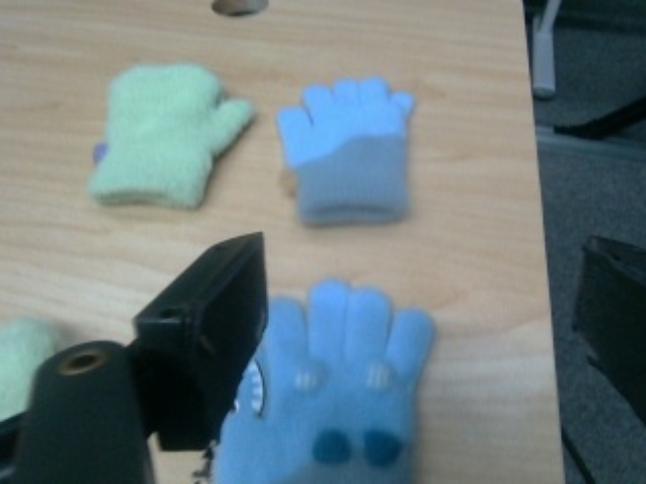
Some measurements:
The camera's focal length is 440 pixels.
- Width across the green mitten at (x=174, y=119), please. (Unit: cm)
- 6.8 cm
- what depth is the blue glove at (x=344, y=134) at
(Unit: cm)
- 26.4 cm
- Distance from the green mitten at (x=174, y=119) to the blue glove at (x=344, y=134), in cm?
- 9.8 cm
